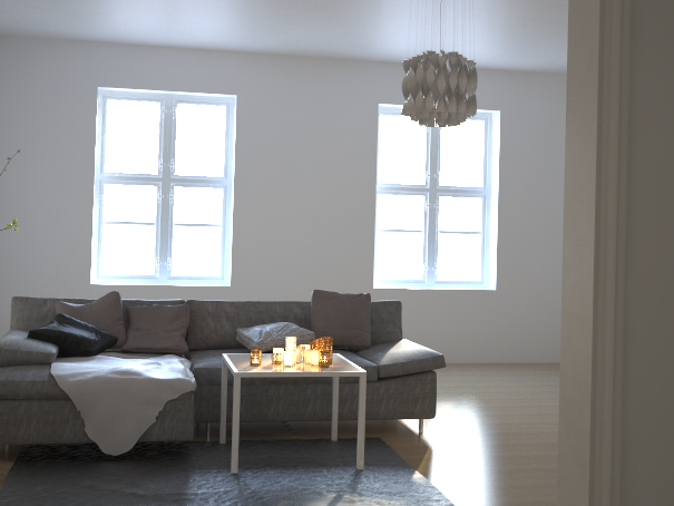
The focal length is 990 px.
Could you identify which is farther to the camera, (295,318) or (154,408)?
(295,318)

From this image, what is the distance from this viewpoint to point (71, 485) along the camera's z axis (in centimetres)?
470

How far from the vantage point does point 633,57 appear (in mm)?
1893

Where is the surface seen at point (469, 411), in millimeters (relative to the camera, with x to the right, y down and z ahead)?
(914, 1090, 6831)

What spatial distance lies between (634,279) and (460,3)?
504cm

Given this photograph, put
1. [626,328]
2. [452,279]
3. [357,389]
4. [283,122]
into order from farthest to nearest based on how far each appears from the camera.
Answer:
[452,279], [283,122], [357,389], [626,328]

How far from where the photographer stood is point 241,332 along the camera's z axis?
6.36 metres

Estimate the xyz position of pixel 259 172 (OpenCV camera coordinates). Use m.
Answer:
(-0.70, -0.73, 8.90)

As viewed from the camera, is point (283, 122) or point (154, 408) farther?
point (283, 122)

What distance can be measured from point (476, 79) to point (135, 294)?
497 centimetres

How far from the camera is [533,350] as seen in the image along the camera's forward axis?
9473 mm

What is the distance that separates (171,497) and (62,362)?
4.46ft

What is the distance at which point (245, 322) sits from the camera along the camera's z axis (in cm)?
659

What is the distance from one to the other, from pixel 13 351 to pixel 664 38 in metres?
4.36

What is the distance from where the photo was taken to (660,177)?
191cm

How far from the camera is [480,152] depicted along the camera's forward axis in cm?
957

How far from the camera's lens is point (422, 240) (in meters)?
9.48

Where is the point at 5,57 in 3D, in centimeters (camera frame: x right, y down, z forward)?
(-282, -166, 843)

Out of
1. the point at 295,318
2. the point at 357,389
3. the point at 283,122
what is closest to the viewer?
the point at 357,389

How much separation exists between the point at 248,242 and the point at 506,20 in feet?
10.3

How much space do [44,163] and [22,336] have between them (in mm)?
3059

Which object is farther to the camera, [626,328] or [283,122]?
[283,122]

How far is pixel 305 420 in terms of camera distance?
19.3ft
